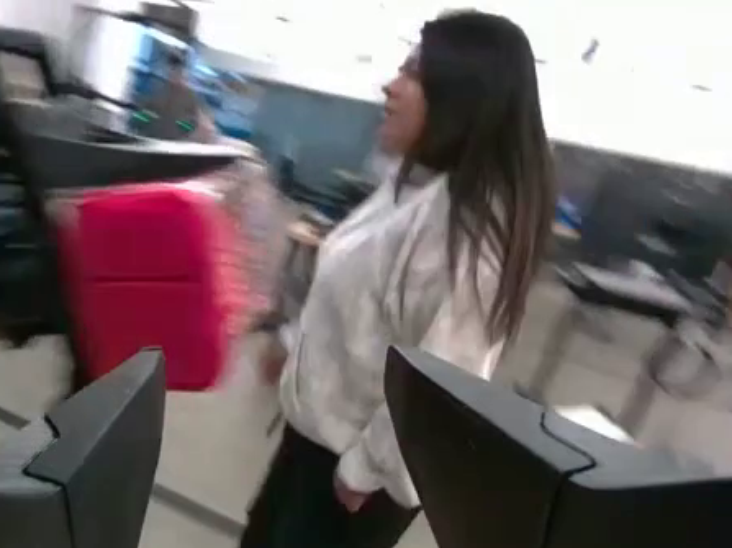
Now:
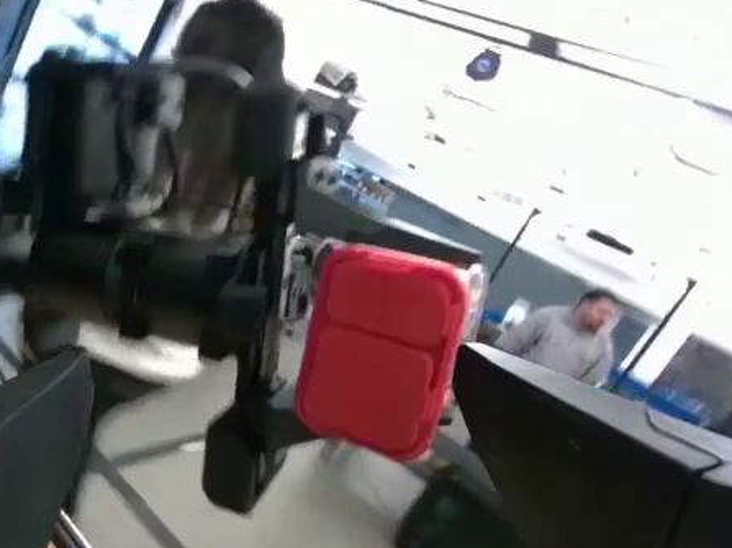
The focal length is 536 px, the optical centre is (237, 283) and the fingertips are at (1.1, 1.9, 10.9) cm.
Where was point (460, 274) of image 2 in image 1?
[200, 187]
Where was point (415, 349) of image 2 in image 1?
[181, 281]
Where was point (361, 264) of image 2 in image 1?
[99, 211]
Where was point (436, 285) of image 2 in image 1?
[174, 210]
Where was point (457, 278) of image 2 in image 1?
[191, 196]
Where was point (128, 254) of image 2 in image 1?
out of view
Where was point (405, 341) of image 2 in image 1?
[166, 276]
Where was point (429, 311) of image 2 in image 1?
[177, 239]
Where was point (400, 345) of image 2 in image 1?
[165, 282]
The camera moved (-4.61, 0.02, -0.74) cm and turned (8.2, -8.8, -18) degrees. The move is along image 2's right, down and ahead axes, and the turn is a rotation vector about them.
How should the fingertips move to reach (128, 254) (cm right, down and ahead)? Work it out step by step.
In image 1: out of view, so can't triangulate
Estimated depth ≈ 24.3 cm
Right of the camera = (x - centre x) · depth / focal length = (128 - 237) · 24.3 / 536 = -4.9 cm
Down from the camera = (y - centre y) · depth / focal length = (254 - 283) · 24.3 / 536 = -1.3 cm
Offset = (right, down, depth) - fingertips = (-4.9, -1.3, 24.3) - (1.1, 1.9, 10.9) = (-6.0, -3.2, 13.4) cm
Would the fingertips close on that exact spot? no
